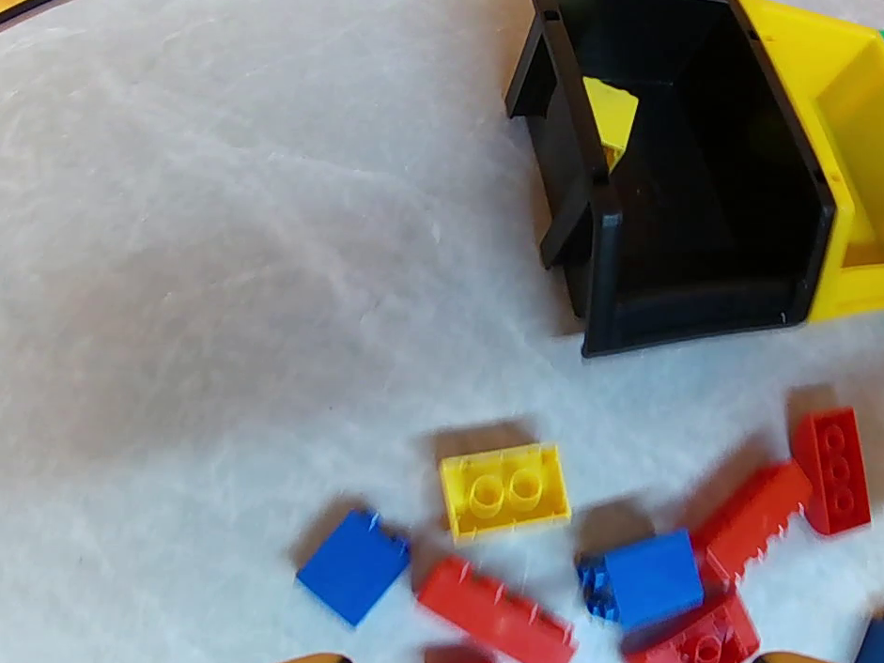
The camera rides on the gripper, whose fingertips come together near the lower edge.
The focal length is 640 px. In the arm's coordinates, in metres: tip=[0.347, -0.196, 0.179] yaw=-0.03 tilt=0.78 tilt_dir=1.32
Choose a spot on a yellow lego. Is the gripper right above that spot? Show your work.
Yellow lego: at (504, 487)
Where the gripper would land: (425, 593)
Offset right in the image ≈ 0.033 m
Offset up in the image ≈ 0.042 m
Image right, in the arm's axes = (cos(yaw), sin(yaw)) = (cos(-0.03), sin(-0.03)) = (1.000, -0.030)
Image up, in the arm's axes = (-sin(yaw), cos(yaw)) = (0.030, 1.000)
Move = offset right · image right + offset up · image up = 0.033 · (1.000, -0.030) + 0.042 · (0.030, 1.000) = (0.034, 0.041) m
Goal = tip + move = (0.347, -0.196) + (0.034, 0.041) = (0.381, -0.155) m
Distance to move = √(0.034² + 0.041²) = 0.053 m
Lined up (within 0.02 m)? 0.053 ≥ 0.02, so no
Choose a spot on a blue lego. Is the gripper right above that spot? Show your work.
Blue lego: at (357, 564)
Where the gripper would land: (425, 593)
Offset right in the image ≈ -0.026 m
Offset up in the image ≈ 0.009 m
Image right, in the arm's axes = (cos(yaw), sin(yaw)) = (cos(-0.03), sin(-0.03)) = (1.000, -0.030)
Image up, in the arm's axes = (-sin(yaw), cos(yaw)) = (0.030, 1.000)
Move = offset right · image right + offset up · image up = -0.026 · (1.000, -0.030) + 0.009 · (0.030, 1.000) = (-0.026, 0.010) m
Goal = tip + move = (0.347, -0.196) + (-0.026, 0.010) = (0.321, -0.186) m
Distance to move = √((-0.026)² + 0.010²) = 0.028 m
Lined up (within 0.02 m)? 0.028 ≥ 0.02, so no
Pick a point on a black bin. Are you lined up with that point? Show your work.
Black bin: at (704, 234)
Where the gripper would land: (425, 593)
Offset right in the image ≈ 0.144 m
Offset up in the image ≈ 0.175 m
Image right, in the arm's axes = (cos(yaw), sin(yaw)) = (cos(-0.03), sin(-0.03)) = (1.000, -0.030)
Image up, in the arm's axes = (-sin(yaw), cos(yaw)) = (0.030, 1.000)
Move = offset right · image right + offset up · image up = 0.144 · (1.000, -0.030) + 0.175 · (0.030, 1.000) = (0.149, 0.171) m
Goal = tip + move = (0.347, -0.196) + (0.149, 0.171) = (0.496, -0.025) m
Distance to move = √(0.149² + 0.171²) = 0.227 m
Lined up (within 0.02 m)? 0.227 ≥ 0.02, so no
